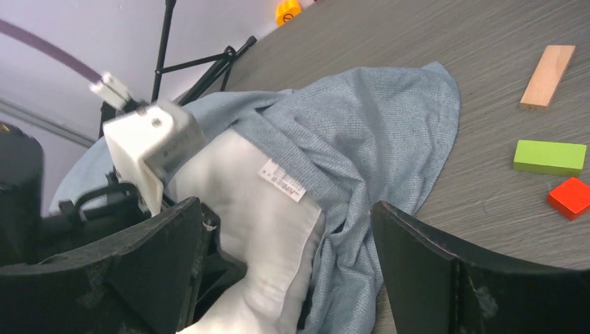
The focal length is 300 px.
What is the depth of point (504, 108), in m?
0.342
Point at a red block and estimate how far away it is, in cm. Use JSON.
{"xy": [571, 197], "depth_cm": 26.1}
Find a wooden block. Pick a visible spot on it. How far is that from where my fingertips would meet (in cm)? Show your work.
Where the fingertips would meet: pixel (285, 207), depth ≈ 14.9 cm
Wooden block: pixel (548, 77), depth ≈ 31.7 cm
Ahead = object depth - fingertip depth = 31.7 - 14.9 = 16.8 cm
Right of the fingertips ≈ 27.7 cm
Down from the fingertips ≈ -11.7 cm
Distance = sqrt(ahead^2 + right^2 + down^2) = sqrt(16.8^2 + 27.7^2 + (-11.7)^2) = 34.4 cm
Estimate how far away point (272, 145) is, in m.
0.310
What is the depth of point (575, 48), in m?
0.324
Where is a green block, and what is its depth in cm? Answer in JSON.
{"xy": [549, 156], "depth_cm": 28.0}
